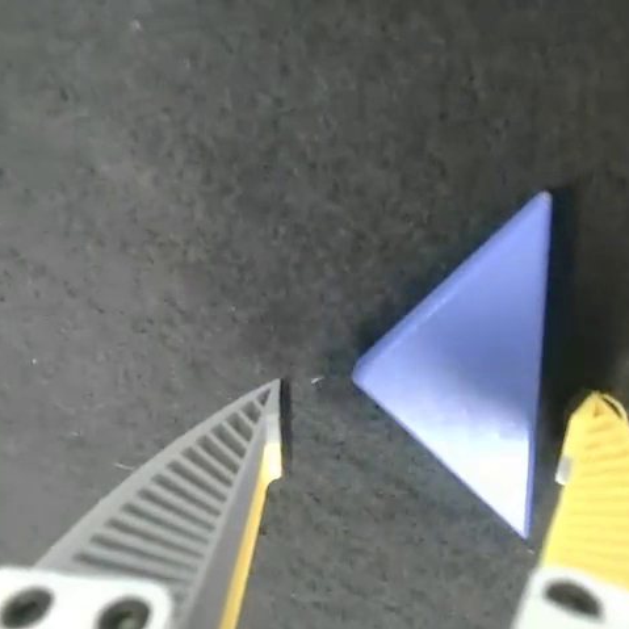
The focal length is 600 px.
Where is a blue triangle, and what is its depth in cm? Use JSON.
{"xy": [456, 370], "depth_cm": 11.0}
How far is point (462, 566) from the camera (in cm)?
13.9
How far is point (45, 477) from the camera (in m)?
0.166
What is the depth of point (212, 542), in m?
0.085
